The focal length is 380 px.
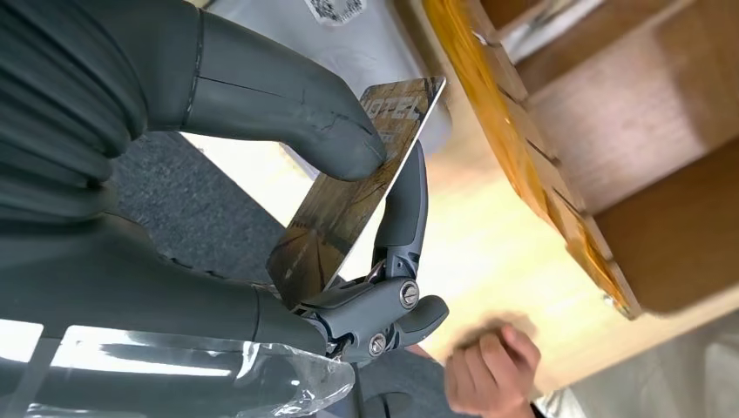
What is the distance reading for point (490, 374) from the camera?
14.68 inches

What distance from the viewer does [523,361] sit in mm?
378

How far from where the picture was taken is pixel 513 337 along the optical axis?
37.6 centimetres

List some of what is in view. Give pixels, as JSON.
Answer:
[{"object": "brownish patterned plastic card", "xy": [349, 205]}]

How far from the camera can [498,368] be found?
14.42 inches
